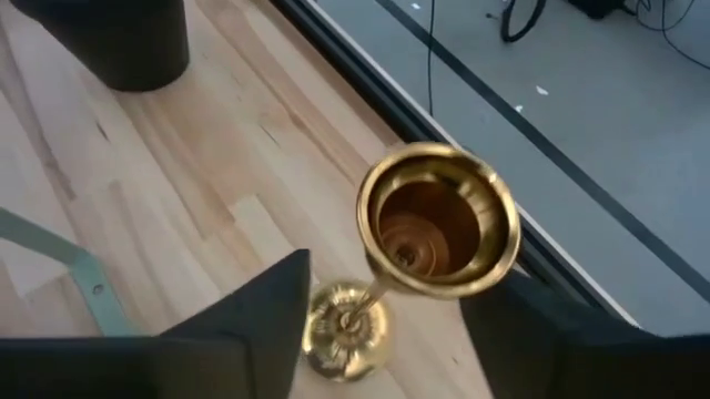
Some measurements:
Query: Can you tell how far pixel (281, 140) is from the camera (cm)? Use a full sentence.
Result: Pixel (281, 140) appears at a camera distance of 30.2 cm.
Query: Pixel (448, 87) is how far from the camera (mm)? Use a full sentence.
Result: From the lens, pixel (448, 87) is about 1519 mm away.
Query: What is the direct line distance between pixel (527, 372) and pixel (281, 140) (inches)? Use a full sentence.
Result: Between pixel (527, 372) and pixel (281, 140), the distance is 10.4 in.
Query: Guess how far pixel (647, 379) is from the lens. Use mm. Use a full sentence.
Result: In this image, the depth of pixel (647, 379) is roughly 46 mm.
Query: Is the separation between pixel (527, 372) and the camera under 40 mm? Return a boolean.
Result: False
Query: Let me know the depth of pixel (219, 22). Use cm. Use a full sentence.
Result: Pixel (219, 22) appears at a camera distance of 35.6 cm.
